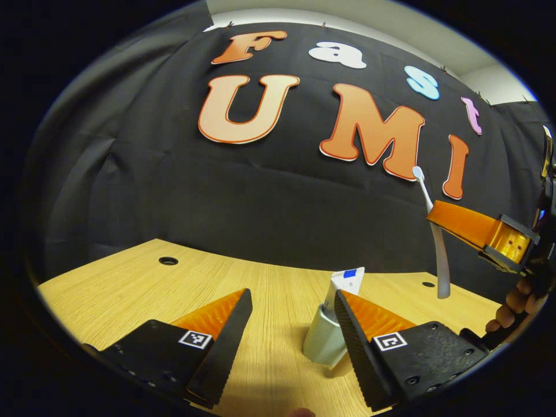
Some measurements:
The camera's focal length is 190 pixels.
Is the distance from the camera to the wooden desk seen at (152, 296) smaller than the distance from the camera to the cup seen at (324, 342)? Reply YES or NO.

NO

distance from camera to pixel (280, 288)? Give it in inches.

Roughly 17.3 in from the viewpoint.

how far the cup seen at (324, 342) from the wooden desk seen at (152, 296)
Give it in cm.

About 32.2 cm.

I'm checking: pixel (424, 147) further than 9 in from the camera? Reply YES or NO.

YES

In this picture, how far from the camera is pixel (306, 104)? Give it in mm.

The camera is 512 mm from pixel (306, 104).

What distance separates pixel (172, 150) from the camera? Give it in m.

The depth is 0.564 m.

